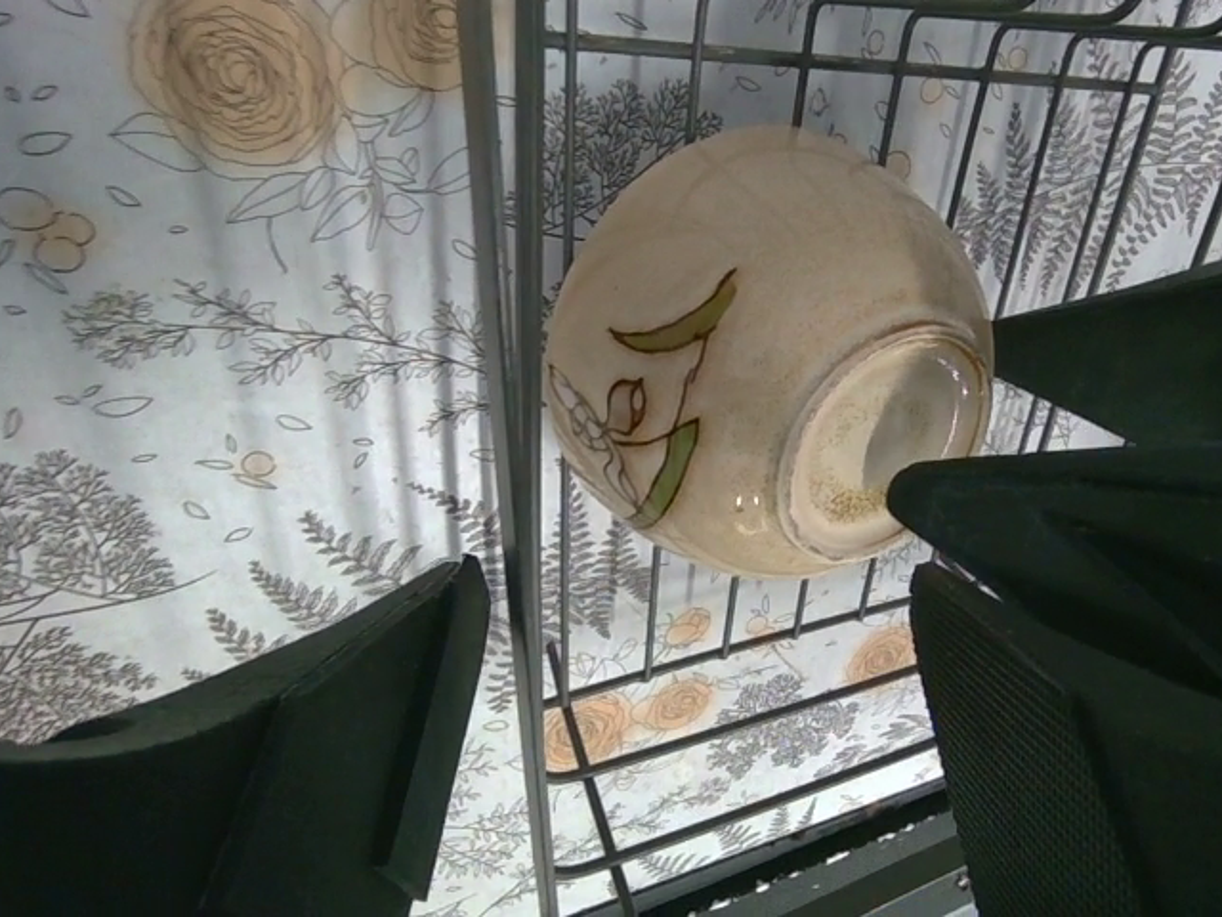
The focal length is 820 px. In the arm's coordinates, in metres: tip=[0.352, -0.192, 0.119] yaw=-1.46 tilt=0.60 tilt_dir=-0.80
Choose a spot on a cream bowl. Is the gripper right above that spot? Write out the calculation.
Cream bowl: at (770, 348)
Spot straight below the gripper: (616, 482)
Error right in the picture ≈ 0.028 m
Error up in the picture ≈ 0.031 m
Picture right, in the arm's axes = (cos(yaw), sin(yaw)) = (cos(-1.46), sin(-1.46)) = (0.111, -0.994)
Picture up, in the arm's axes = (-sin(yaw), cos(yaw)) = (0.994, 0.111)
Move = error right * picture right + error up * picture up = 0.028 * (0.111, -0.994) + 0.031 * (0.994, 0.111) = (0.034, -0.024) m
Goal = tip + move = (0.352, -0.192) + (0.034, -0.024) = (0.386, -0.216) m
Distance to move = sqrt(0.034^2 + (-0.024)^2) = 0.042 m
Lined up (within 0.02 m)? 0.042 >= 0.02, so no
